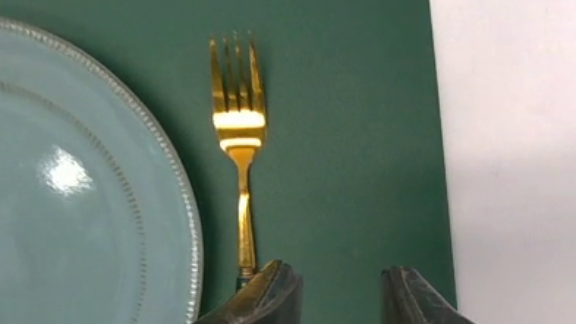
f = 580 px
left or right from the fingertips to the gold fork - left
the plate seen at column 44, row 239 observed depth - 269 millimeters
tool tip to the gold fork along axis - 127 millimeters
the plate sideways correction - left: 141 millimeters
